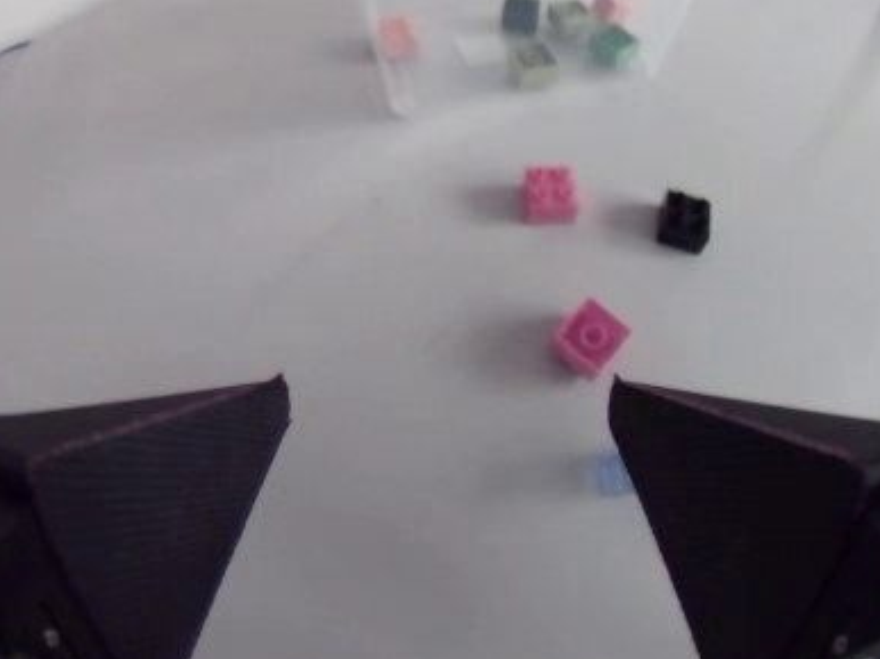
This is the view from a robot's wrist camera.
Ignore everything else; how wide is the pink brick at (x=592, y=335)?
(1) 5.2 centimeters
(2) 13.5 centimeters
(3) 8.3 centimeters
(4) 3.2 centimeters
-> (4)
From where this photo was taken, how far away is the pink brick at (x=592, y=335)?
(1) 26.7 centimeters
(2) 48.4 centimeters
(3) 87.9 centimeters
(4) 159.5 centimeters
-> (1)
